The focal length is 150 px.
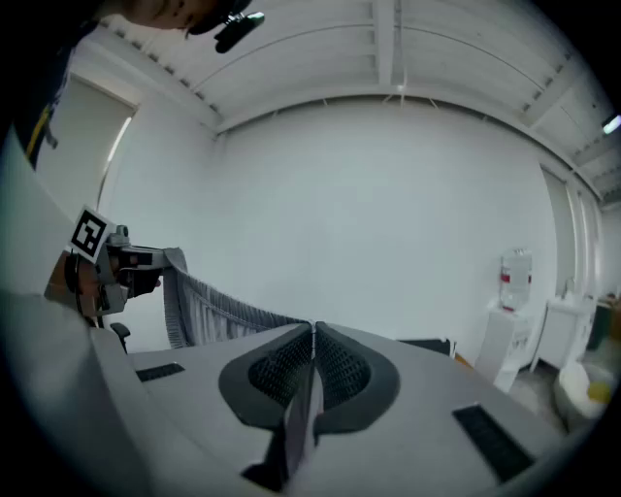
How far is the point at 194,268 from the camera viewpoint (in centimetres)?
146.6

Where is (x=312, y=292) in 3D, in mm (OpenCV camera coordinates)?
(0, 339, 1115)

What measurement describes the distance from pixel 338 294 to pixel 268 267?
2.052ft

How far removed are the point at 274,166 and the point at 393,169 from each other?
3.635 ft

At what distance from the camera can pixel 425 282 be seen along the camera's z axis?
2.972 feet

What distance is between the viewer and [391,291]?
0.97m

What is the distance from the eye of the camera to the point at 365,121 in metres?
1.14

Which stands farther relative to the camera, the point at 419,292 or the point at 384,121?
the point at 384,121

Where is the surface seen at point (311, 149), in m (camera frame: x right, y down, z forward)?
(-0.010, -0.945, 1.248)

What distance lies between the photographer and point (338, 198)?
1.14 m

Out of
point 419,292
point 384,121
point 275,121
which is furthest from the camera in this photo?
point 275,121

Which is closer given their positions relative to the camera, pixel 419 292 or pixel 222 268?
pixel 419 292

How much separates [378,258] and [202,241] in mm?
1851

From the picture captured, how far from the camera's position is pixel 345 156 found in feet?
3.79

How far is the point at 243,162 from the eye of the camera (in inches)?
57.61

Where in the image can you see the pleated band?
[209, 312]

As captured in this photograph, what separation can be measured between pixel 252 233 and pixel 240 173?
76.7cm

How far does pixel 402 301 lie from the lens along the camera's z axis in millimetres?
938
